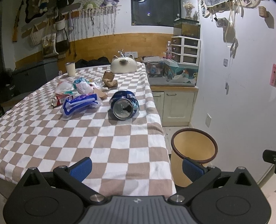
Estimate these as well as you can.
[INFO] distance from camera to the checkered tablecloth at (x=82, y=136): 31.2 centimetres
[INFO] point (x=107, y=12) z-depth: 146.4 centimetres
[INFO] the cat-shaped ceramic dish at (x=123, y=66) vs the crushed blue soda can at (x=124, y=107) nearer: The crushed blue soda can
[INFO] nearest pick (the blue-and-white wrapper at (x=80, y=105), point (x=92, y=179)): Point (x=92, y=179)
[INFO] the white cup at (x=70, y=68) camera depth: 90.9 centimetres
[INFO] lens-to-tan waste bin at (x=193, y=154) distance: 77.6 centimetres
